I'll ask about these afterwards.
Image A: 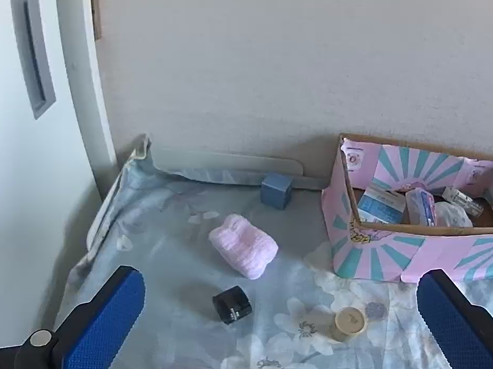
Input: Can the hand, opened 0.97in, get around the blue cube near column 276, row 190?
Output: No
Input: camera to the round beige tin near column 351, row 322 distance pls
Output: 13.5in
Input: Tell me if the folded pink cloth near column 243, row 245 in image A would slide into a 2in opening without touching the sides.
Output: No
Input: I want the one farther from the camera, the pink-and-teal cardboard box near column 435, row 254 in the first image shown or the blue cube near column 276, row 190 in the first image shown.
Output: The blue cube
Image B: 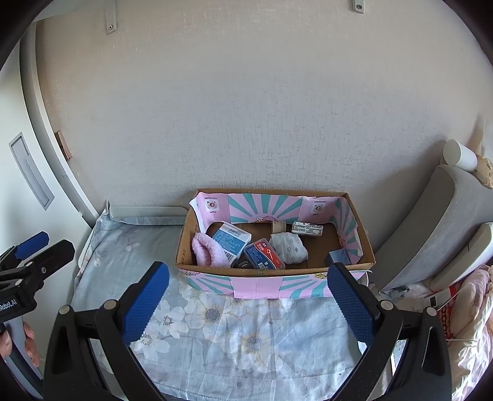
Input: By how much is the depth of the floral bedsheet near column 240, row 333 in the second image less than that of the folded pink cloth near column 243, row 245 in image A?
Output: 4.8in
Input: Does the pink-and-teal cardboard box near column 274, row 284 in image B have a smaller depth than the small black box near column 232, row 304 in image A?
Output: Yes
